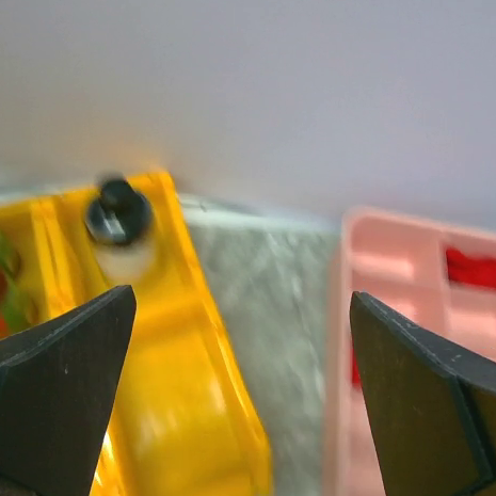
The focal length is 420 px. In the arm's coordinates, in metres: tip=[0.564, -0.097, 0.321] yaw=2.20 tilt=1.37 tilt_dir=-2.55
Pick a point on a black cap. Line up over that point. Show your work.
Black cap: pixel (118, 217)
Spot straight below the gripper: (192, 405)
Error right in the image ≈ -0.079 m
Error up in the image ≈ 0.126 m
Image right, in the arm's axes = (cos(yaw), sin(yaw)) = (cos(2.20), sin(2.20)) = (-0.589, 0.808)
Image up, in the arm's axes = (-sin(yaw), cos(yaw)) = (-0.808, -0.589)
Move = error right × image right + error up × image up = -0.079 × (-0.589, 0.808) + 0.126 × (-0.808, -0.589) = (-0.055, -0.138) m
Target = tip + move = (0.564, -0.097) + (-0.055, -0.138) = (0.509, -0.235) m
Distance to move = √((-0.055)² + (-0.138)²) = 0.149 m
Lined up already (within 0.02 m)? 0.149 ≥ 0.02, so no
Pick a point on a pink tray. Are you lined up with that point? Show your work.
Pink tray: pixel (389, 257)
Spot straight below the gripper: (192, 405)
Error right in the image ≈ 0.218 m
Error up in the image ≈ 0.174 m
Image right, in the arm's axes = (cos(yaw), sin(yaw)) = (cos(2.20), sin(2.20)) = (-0.589, 0.808)
Image up, in the arm's axes = (-sin(yaw), cos(yaw)) = (-0.808, -0.589)
Move = error right × image right + error up × image up = 0.218 × (-0.589, 0.808) + 0.174 × (-0.808, -0.589) = (-0.269, 0.074) m
Target = tip + move = (0.564, -0.097) + (-0.269, 0.074) = (0.295, -0.023) m
Distance to move = √((-0.269)² + 0.074²) = 0.279 m
Lined up (within 0.02 m)? 0.279 ≥ 0.02, so no
